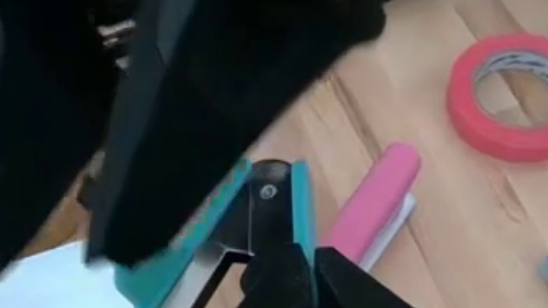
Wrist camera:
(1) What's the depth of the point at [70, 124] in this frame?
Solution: The camera is 13.6 cm from the point at [70, 124].
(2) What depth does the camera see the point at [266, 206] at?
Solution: Estimated at 12.4 cm.
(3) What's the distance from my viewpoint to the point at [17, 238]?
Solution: Its depth is about 11.5 cm.
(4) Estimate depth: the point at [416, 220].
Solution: Roughly 43.9 cm from the viewpoint.
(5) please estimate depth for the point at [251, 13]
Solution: I'd estimate 10.3 cm.
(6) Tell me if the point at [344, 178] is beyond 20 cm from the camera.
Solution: yes
